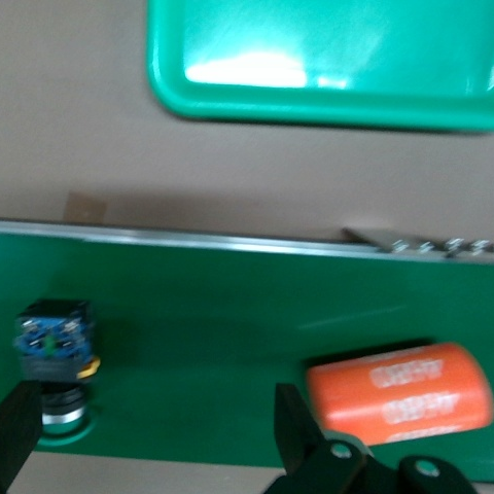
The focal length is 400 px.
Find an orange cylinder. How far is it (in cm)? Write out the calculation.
Location: (397, 396)
Opposite edges: (393, 351), (408, 440)
Size in the image = √((408 − 393)² + (440 − 351)²) = 90 px
Physical size ≈ 4.9 cm
Distance = focal length × physical size / size in the image = 400 × 4.9 / 90 = 21.8 cm
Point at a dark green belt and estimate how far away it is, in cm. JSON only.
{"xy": [217, 298], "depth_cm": 23.0}
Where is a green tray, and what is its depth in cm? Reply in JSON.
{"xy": [329, 61], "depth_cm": 26.2}
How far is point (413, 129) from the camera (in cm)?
27.0
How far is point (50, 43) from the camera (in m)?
0.26
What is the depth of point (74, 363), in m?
0.22
